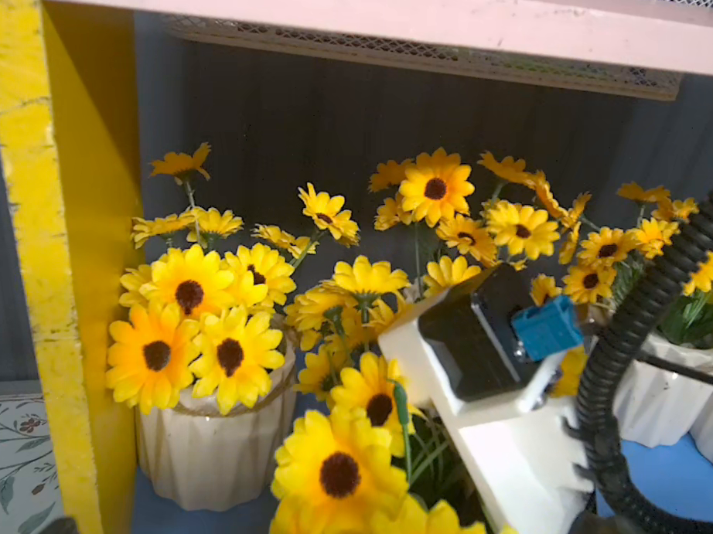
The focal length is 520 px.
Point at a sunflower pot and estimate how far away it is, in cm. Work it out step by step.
Pixel: (205, 455)
Endpoints: (150, 481), (295, 403)
Size in the image = √((295 − 150)² + (481 − 403)²) = 165 px
Actual size ≈ 8.7 cm
Distance from the camera = focal length × actual size / size in the image = 520 × 8.7 / 165 = 27.4 cm
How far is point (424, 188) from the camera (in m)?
0.29
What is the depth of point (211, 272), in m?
0.22
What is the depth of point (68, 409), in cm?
16.0
